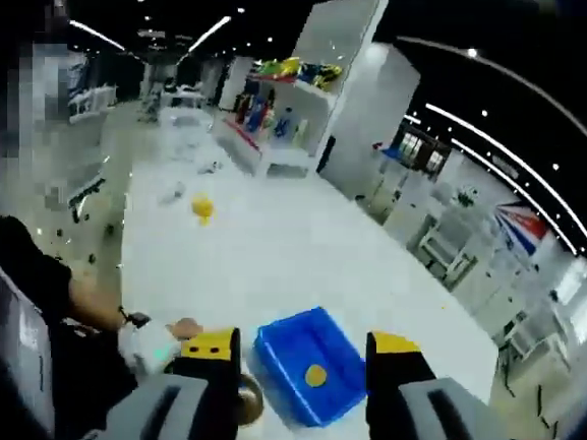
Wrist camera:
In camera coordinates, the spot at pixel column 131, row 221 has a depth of 54.7 cm.
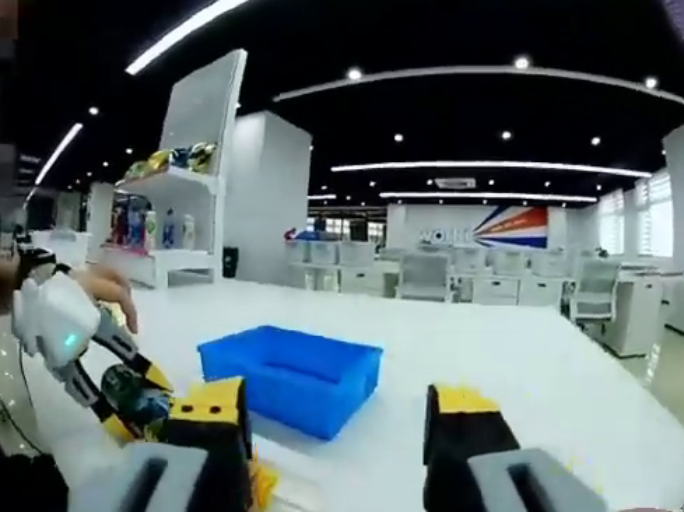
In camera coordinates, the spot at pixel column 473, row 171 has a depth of 481.7 cm.
